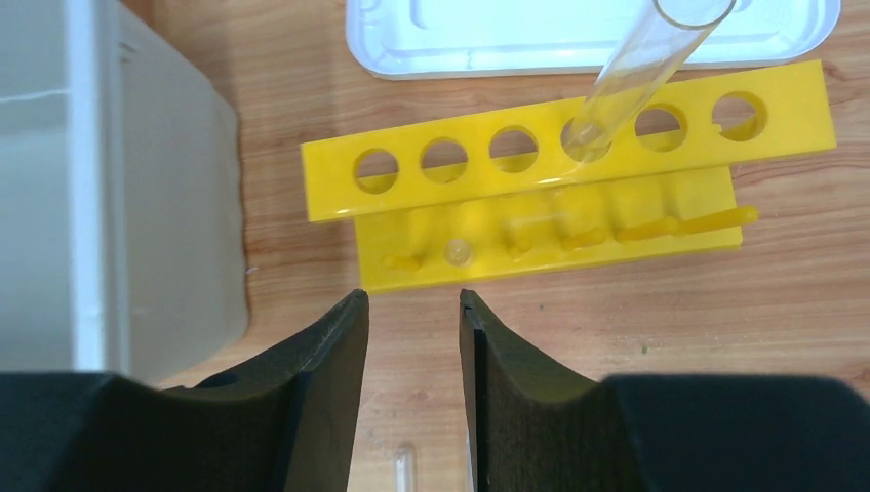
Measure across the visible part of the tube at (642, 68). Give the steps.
Actual size ≈ 1.7 cm
Edge pixels: (618, 47), (660, 84)
Size in pixels = √((660 - 618)² + (84 - 47)²) = 56 px
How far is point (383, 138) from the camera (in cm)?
20.5
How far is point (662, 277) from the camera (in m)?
0.27
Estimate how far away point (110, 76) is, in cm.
17.0
